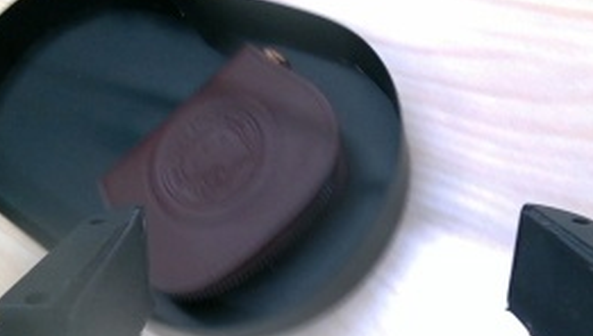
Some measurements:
1. Does this frame include the pouch? Write 1 for yes and 0 for no.
1
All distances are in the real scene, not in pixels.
2. how far between the spot at [364, 26] and the spot at [326, 26]
Use a full sentence.
Measured in 3D, the distance from the spot at [364, 26] to the spot at [326, 26] is 3.6cm.
3. What's the camera depth reading for the spot at [575, 126]? Use a full sentence.
The spot at [575, 126] sits 19.8cm from the camera.
